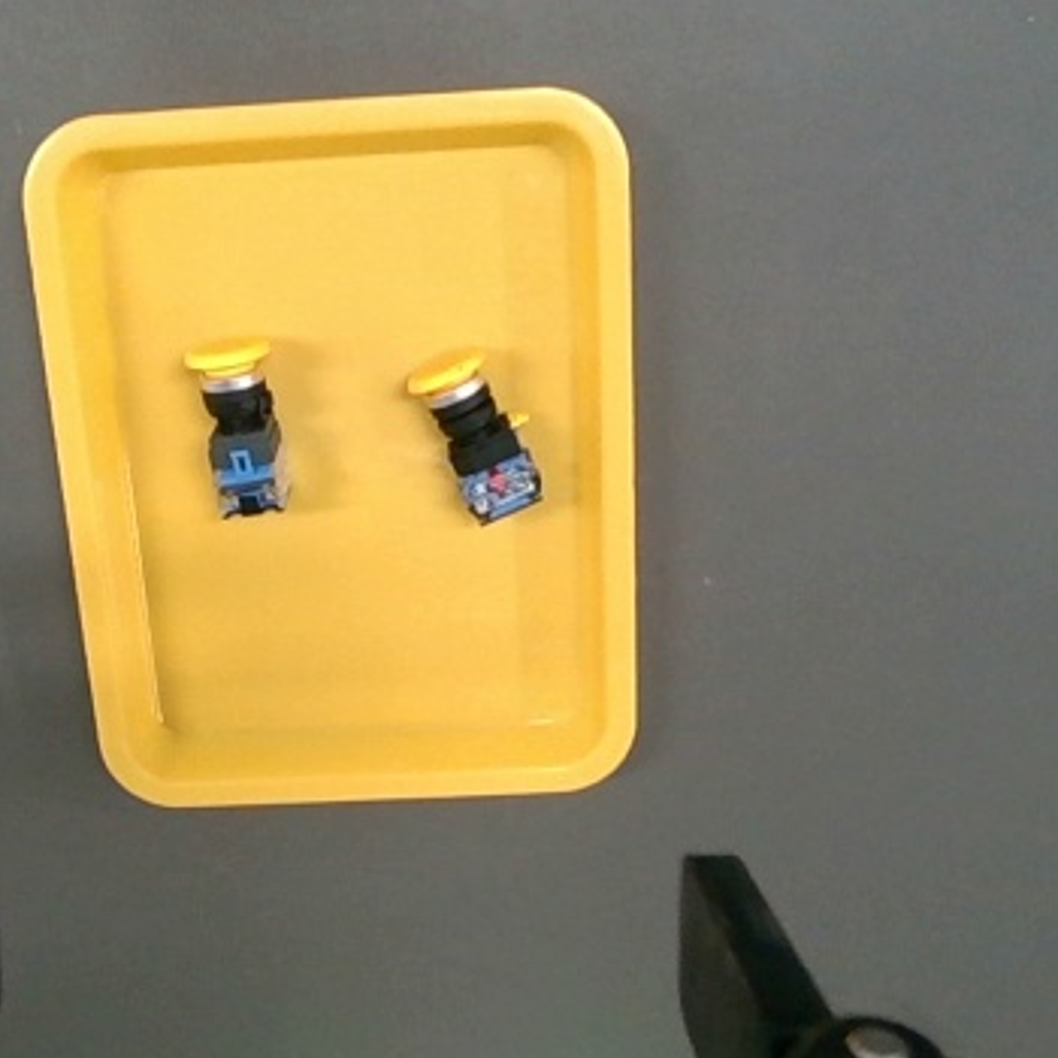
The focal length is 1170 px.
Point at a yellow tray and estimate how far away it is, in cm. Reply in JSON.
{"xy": [361, 645], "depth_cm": 59.6}
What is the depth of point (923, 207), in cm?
53.1
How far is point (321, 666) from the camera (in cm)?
60.0
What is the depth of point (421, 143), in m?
0.53
